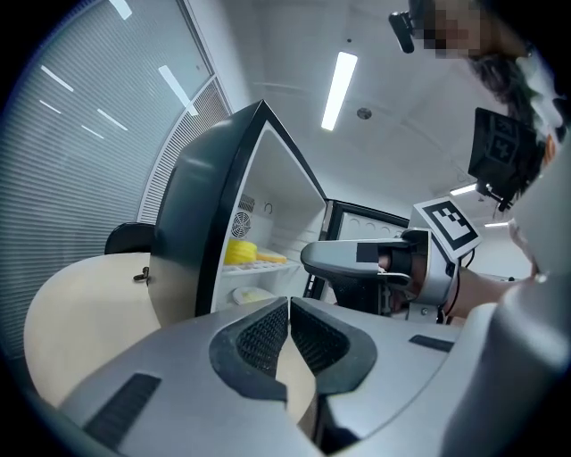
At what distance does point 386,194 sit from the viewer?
2.68 meters

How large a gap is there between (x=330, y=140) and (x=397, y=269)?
3571 millimetres

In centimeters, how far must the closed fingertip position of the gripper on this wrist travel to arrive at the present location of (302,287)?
38.7

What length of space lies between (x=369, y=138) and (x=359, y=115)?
5.003 ft

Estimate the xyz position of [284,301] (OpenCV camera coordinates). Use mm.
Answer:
(-2, 56, 97)

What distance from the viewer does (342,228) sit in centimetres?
44.1

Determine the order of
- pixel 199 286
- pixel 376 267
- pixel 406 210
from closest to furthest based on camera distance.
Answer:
pixel 376 267
pixel 199 286
pixel 406 210

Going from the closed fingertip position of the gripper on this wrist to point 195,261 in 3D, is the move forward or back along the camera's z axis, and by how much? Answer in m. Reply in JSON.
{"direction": "forward", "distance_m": 0.027}

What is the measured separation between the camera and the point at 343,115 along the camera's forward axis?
2087mm

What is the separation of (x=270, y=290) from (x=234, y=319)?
0.48 m

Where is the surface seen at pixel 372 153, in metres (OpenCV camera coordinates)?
(2.081, -1.844, 2.679)

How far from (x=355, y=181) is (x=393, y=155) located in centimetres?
123.9

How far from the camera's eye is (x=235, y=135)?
148 millimetres

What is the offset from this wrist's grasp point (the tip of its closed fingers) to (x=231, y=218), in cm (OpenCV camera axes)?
(-7.3, -6.6, 4.3)

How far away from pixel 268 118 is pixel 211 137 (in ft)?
0.38

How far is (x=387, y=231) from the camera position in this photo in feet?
1.36

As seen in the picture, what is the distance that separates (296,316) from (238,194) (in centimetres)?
14.2

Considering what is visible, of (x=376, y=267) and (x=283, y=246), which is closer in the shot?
(x=376, y=267)

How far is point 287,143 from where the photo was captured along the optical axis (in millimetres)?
211

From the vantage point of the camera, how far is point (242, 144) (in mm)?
140

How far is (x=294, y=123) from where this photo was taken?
259.6 cm

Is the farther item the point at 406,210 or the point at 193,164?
the point at 406,210

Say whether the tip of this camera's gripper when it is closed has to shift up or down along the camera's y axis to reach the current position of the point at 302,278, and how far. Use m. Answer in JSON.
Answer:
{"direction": "down", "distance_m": 0.126}

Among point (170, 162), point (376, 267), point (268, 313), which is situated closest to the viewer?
point (268, 313)

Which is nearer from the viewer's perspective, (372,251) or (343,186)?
(372,251)

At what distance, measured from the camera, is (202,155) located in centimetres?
19.4

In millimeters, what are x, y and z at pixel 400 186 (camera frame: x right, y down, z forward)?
(2764, -1049, 2620)
